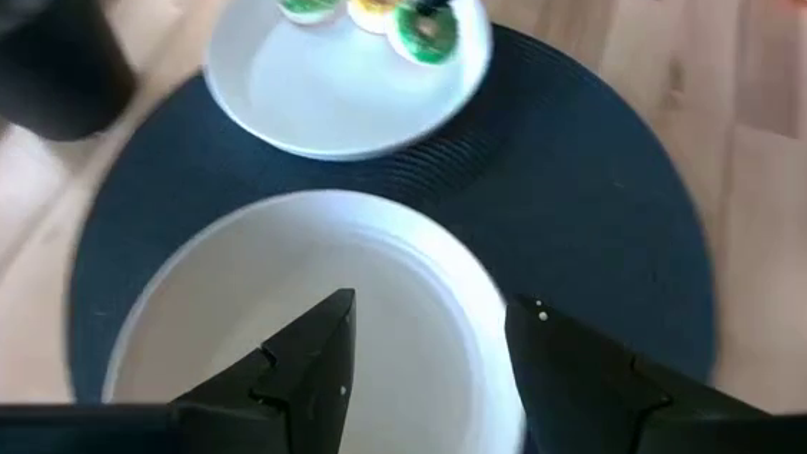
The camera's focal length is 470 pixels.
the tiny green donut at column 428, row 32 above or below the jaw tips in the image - above
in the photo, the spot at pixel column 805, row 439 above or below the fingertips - below
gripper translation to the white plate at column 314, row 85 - 0.07 metres left, 0.04 metres up and 0.25 metres forward
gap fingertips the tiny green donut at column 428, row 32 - 0.25 metres
